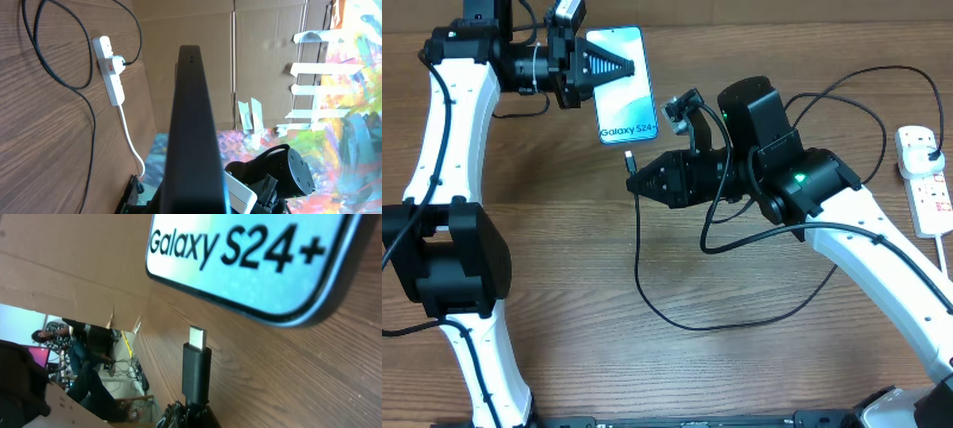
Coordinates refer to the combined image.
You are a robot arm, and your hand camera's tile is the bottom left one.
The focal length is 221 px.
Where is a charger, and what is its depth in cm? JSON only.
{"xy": [196, 373], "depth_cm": 8.4}
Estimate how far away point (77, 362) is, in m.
3.190
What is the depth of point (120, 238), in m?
0.693
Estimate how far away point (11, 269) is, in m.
0.607
